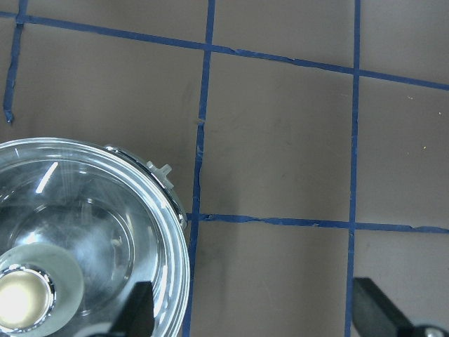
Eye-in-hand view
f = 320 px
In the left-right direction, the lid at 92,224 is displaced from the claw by 17 cm to the left.
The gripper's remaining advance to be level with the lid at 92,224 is 22 cm.
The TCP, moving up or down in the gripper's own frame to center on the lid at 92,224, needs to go 3 cm down.
